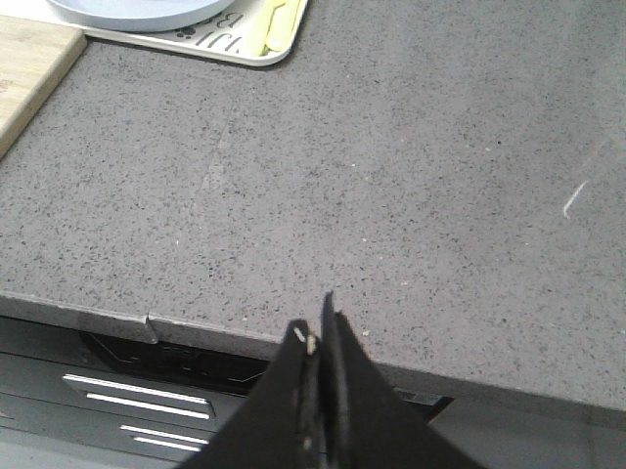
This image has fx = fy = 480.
In terms of distance to the camera, between the spot at pixel (503, 95) and the spot at pixel (394, 207) the larger belongs to the spot at pixel (503, 95).
The camera sees the spot at pixel (303, 95) at a depth of 440 mm.
The range from the camera to the spot at pixel (301, 288) is 329 mm.
The distance between the lens and the spot at pixel (592, 289) is 341 mm.
